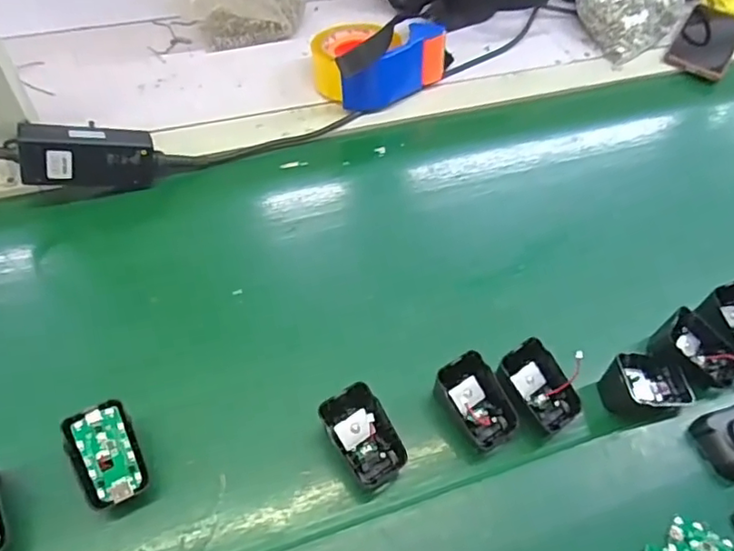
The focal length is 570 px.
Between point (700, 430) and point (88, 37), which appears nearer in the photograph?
point (700, 430)

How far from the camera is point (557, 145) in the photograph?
673mm

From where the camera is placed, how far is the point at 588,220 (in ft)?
2.041

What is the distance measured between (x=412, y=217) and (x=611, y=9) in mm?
447

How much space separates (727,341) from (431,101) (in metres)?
0.411

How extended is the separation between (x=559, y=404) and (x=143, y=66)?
2.037 feet

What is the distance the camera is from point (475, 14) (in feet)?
2.679

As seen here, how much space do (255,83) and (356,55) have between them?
6.36 inches

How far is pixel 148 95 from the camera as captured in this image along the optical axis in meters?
0.677

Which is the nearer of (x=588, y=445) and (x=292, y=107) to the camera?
(x=588, y=445)

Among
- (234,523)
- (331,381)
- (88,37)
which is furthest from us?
(88,37)

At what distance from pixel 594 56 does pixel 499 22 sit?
0.146 metres

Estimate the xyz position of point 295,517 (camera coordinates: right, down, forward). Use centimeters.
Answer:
(-5.1, 17.3, 40.9)

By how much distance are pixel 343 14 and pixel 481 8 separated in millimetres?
196

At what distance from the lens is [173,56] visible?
2.397ft

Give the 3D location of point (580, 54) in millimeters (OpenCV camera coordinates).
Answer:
(290, -301, 779)

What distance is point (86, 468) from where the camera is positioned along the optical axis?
1.297 feet

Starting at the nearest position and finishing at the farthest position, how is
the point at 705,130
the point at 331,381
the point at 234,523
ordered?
the point at 234,523 → the point at 331,381 → the point at 705,130

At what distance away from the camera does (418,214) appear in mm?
591

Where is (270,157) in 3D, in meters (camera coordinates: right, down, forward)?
(-0.106, -0.128, 0.626)

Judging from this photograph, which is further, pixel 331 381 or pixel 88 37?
pixel 88 37

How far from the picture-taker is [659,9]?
0.760m

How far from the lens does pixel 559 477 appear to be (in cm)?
43.1
